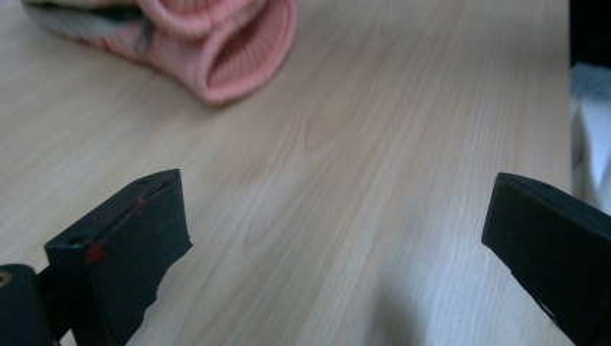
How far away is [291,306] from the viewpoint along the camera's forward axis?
11.7 cm

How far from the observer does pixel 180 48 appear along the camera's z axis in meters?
0.169

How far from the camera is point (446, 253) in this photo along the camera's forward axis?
13.0 centimetres

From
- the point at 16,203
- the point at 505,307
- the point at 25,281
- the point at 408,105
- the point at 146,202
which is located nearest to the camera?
the point at 25,281

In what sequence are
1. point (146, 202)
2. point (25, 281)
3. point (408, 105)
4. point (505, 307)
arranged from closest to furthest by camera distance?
point (25, 281) → point (146, 202) → point (505, 307) → point (408, 105)

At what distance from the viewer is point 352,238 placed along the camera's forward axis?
134mm

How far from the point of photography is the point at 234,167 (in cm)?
15.5

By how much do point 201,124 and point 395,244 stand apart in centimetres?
11.8

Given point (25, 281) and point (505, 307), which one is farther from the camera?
point (505, 307)

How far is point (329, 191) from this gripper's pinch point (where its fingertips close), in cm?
3.5

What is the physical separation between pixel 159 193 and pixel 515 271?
0.091m

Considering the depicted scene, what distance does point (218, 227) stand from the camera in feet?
0.444

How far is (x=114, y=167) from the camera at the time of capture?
0.504 feet

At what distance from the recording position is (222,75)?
181 millimetres

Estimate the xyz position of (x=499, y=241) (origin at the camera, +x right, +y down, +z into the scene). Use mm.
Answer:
(53, 19, 84)

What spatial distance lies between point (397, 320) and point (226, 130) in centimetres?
12.2

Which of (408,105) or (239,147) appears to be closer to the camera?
(239,147)

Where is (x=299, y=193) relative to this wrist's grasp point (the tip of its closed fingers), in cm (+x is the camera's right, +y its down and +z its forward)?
(-1.3, 0.3, 3.4)

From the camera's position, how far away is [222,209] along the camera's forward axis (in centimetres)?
14.1

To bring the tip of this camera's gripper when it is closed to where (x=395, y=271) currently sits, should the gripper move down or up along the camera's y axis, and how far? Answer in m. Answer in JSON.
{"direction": "down", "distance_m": 0.033}

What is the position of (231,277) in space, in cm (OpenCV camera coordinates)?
(-2.9, 4.1, 12.3)

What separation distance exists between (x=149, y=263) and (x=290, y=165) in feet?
0.306

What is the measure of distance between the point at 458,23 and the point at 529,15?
66mm

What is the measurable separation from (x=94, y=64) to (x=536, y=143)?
27.3 centimetres

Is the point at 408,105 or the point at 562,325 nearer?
the point at 562,325

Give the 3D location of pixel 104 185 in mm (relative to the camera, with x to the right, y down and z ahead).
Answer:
(-95, 6, 147)

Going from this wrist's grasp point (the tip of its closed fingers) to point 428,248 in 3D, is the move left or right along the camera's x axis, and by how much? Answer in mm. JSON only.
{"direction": "right", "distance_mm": 42}
